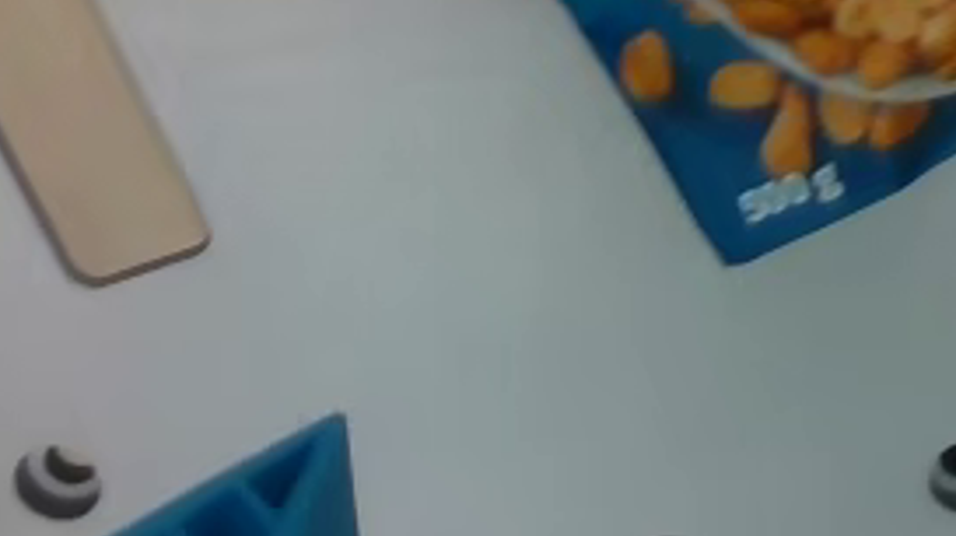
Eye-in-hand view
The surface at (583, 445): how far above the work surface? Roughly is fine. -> 0 cm
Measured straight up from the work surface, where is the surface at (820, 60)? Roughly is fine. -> 2 cm
